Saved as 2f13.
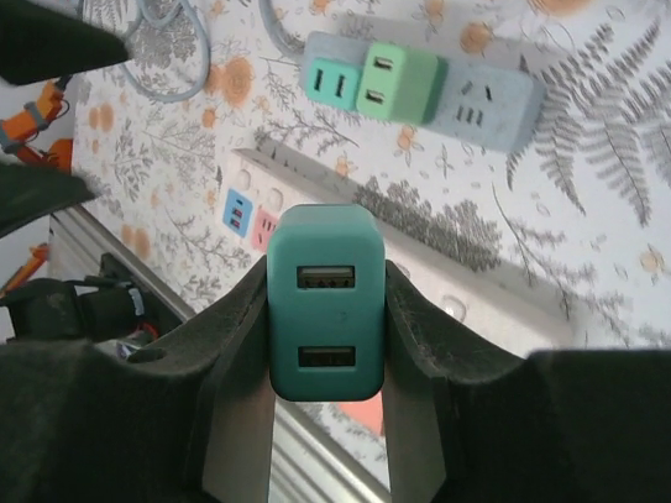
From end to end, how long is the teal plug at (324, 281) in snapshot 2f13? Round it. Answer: 4 centimeters
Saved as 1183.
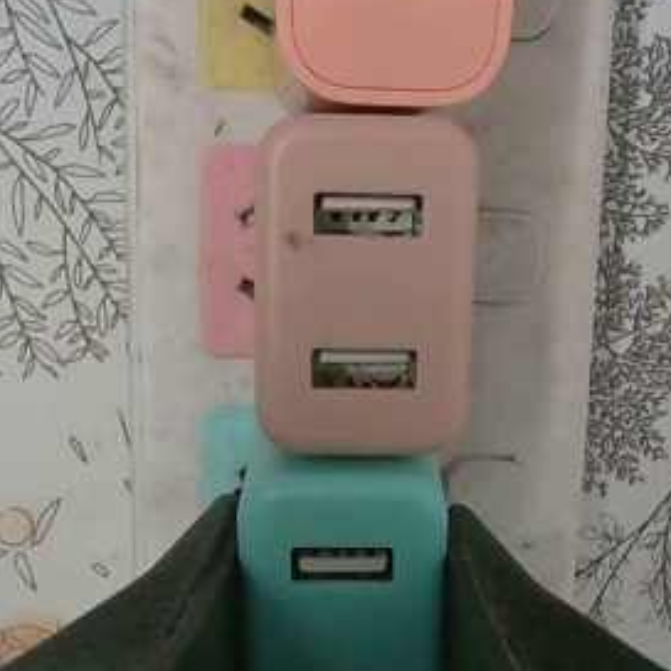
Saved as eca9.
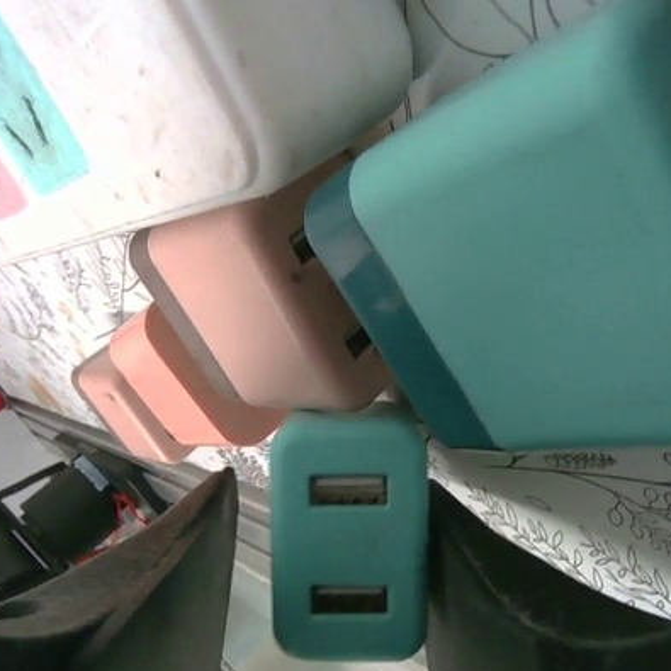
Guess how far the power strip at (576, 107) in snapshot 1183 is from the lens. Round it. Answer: 16 centimeters
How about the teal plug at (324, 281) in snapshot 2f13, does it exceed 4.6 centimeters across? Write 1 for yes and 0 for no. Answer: 0
